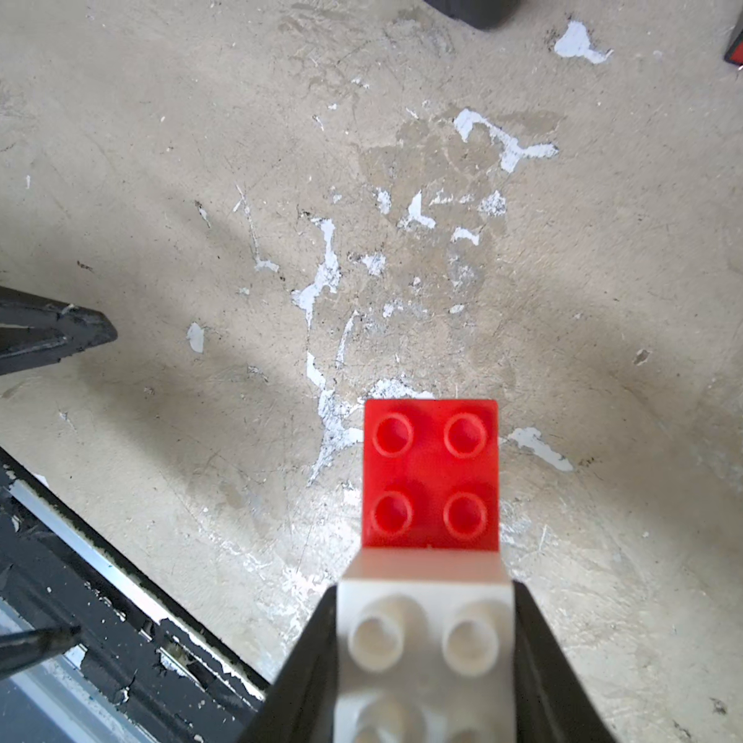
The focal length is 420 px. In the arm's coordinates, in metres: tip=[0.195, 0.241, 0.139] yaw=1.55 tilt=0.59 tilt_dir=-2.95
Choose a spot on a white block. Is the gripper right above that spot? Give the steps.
White block: at (423, 612)
Going straight down, the gripper lands at: (421, 608)
Error right in the picture ≈ 0.003 m
Error up in the picture ≈ 0.008 m
Picture right, in the arm's axes = (cos(yaw), sin(yaw)) = (cos(1.55), sin(1.55)) = (0.021, 1.000)
Picture up, in the arm's axes = (-sin(yaw), cos(yaw)) = (-1.000, 0.021)
Move = error right × picture right + error up × picture up = 0.003 × (0.021, 1.000) + 0.008 × (-1.000, 0.021) = (-0.008, 0.003) m
Target = tip + move = (0.195, 0.241) + (-0.008, 0.003) = (0.187, 0.244) m
Length of the move = √((-0.008)² + 0.003²) = 0.009 m
Lined up (within 0.02 m)? 0.009 < 0.02, so yes
